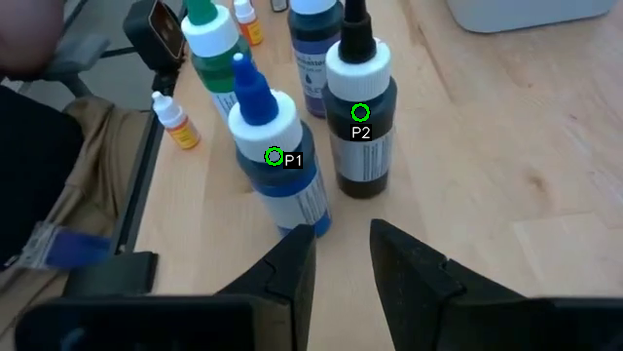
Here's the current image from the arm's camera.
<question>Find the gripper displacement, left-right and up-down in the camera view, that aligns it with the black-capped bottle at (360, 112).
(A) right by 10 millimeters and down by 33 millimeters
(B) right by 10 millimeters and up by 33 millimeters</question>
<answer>B</answer>
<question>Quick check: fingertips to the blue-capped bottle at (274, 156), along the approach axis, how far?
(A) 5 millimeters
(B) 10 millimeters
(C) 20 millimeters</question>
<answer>C</answer>
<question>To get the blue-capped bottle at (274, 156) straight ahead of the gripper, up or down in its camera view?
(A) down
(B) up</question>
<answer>B</answer>
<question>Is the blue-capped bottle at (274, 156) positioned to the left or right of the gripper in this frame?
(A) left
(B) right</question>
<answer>A</answer>
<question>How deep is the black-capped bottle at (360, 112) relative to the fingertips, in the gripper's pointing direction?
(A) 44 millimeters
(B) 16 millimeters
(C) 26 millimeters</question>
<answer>A</answer>
